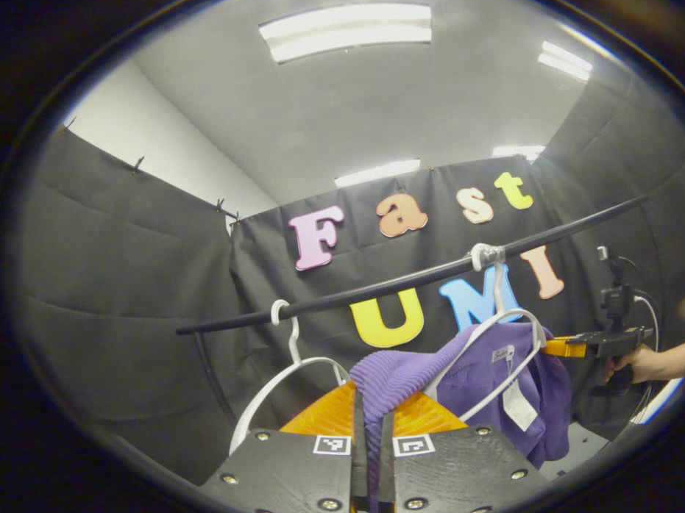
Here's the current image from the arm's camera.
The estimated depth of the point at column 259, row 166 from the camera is 2.369 m.
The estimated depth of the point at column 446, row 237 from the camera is 0.997 m.
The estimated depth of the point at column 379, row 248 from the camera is 1.046 m.
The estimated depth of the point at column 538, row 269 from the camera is 0.785 m.
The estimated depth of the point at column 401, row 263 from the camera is 0.992 m.
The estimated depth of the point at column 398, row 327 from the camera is 0.875 m.
